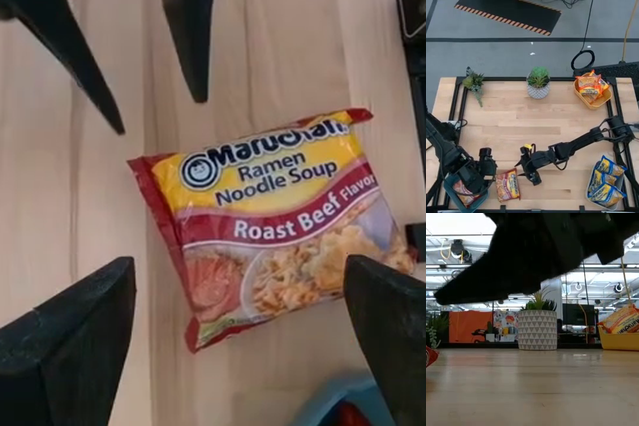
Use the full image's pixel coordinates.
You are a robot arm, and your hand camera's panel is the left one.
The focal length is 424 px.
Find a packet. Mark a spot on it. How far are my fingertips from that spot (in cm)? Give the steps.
Where the fingertips would meet: at (244, 274), depth ≈ 11.0 cm
Packet: at (274, 228), depth ≈ 22.7 cm
Ahead = object depth - fingertip depth = 22.7 - 11.0 = 11.7 cm
Right of the fingertips ≈ 2.7 cm
Down from the fingertips ≈ -0.4 cm
Total distance = √(ahead² + right² + down²) = √(11.7² + 2.7² + (-0.4)²) = 12.0 cm
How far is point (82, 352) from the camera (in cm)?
7.0
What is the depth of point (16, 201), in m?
0.262
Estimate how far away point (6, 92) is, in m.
0.274
